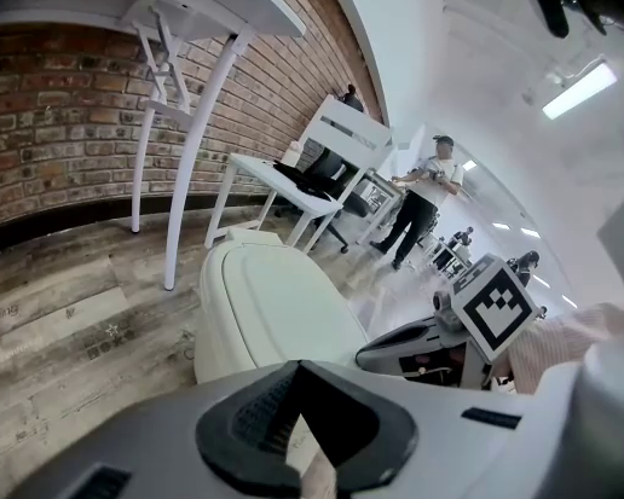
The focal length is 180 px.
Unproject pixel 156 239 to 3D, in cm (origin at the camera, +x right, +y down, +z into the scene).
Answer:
(-65.1, -5.4, 61.9)

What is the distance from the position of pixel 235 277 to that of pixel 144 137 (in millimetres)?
635

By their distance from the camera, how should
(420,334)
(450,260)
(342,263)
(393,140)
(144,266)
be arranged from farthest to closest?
(450,260) → (393,140) → (342,263) → (144,266) → (420,334)

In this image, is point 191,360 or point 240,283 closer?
point 240,283

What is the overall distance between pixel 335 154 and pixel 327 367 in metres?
1.482

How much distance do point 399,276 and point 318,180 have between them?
1508 mm

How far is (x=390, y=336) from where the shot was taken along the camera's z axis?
0.742 ft

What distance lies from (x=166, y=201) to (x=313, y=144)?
1.210 metres

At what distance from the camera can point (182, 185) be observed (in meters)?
0.343

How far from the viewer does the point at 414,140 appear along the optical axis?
3047 mm

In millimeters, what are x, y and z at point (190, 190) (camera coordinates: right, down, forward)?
(-641, -332, 844)

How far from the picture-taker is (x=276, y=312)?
209 millimetres

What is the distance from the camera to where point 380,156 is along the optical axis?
2.825 meters

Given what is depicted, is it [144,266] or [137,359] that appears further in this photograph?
[144,266]

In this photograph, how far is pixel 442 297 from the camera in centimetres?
18.5

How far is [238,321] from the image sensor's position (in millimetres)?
171

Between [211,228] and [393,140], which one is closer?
[211,228]

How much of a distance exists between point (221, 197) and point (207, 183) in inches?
15.22

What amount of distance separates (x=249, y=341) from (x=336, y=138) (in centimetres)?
90.7

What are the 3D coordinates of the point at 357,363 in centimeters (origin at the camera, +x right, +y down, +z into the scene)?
(5.8, 13.9, 19.9)

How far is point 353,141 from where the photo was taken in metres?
0.784

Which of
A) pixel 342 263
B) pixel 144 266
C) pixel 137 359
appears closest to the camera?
pixel 137 359

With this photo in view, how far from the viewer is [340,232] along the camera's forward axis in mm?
2059
